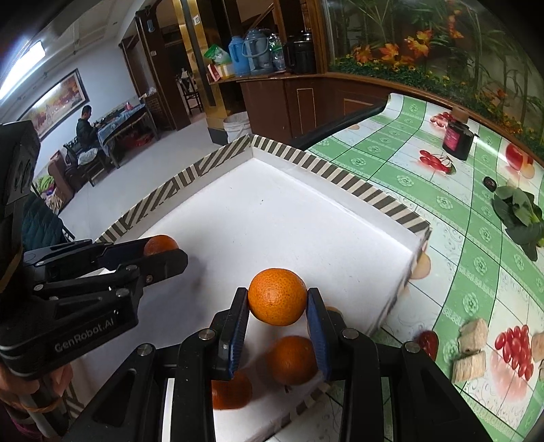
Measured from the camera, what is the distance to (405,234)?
0.504ft

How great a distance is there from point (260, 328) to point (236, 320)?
0.185ft

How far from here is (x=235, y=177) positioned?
0.240 metres

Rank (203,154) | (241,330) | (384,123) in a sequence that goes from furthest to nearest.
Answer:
(203,154)
(384,123)
(241,330)

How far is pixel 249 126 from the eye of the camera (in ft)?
5.076

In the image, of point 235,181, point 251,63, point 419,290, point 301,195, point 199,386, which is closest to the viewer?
point 199,386

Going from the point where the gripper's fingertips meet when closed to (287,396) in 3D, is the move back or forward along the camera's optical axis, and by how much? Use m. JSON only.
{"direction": "back", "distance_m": 0.021}

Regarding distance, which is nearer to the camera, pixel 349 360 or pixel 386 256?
pixel 349 360

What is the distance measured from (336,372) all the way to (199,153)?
242.9cm

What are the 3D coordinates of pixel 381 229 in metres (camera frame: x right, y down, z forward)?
(0.097, -0.011, 0.171)

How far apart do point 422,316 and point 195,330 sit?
6.90 inches

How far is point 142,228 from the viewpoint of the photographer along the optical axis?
19.9 cm

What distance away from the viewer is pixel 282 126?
1293 millimetres

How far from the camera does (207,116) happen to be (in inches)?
74.26

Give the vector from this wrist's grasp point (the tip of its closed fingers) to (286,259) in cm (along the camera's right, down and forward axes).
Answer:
(0.9, -2.2, 4.0)

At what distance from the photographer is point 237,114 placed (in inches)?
64.83

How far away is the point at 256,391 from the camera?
11.2cm

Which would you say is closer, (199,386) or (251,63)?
(199,386)

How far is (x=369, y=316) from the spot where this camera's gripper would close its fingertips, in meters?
0.070

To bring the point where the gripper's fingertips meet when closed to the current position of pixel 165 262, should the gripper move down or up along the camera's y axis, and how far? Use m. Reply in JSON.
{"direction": "up", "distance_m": 0.023}

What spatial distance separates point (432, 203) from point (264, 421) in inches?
10.43

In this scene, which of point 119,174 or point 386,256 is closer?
point 386,256

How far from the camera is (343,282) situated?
0.152m

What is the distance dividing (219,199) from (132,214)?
0.322 feet

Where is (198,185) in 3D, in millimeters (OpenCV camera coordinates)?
(-88, -66, 227)

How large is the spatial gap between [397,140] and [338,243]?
0.264 metres

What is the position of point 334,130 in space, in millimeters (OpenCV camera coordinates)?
(103, -189, 307)
